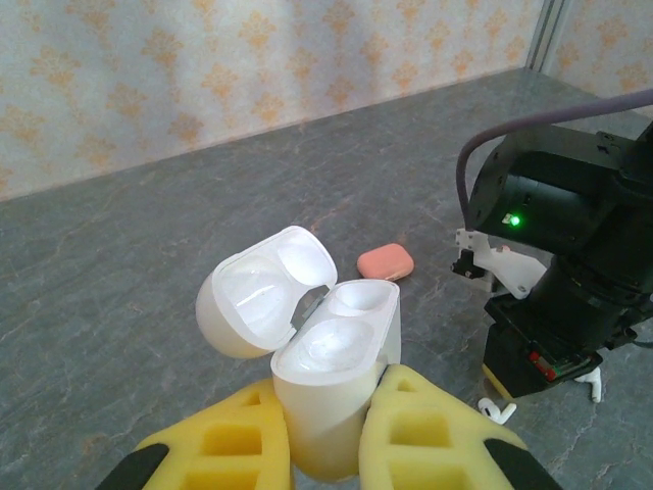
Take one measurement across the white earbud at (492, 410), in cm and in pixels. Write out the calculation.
Real size: about 2.7 cm
Edges: (479, 408), (512, 415)
Size in the image = sqrt((512 - 479)^2 + (415 - 408)^2) = 34 px
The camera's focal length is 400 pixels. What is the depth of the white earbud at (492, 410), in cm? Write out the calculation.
Distance = focal length * real size / size in the image = 400 * 2.7 / 34 = 31.8 cm
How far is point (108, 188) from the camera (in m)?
0.604
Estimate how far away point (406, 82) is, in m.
0.794
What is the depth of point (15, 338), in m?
0.415
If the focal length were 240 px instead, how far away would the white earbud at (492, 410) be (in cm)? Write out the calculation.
Distance = focal length * real size / size in the image = 240 * 2.7 / 34 = 19.1 cm
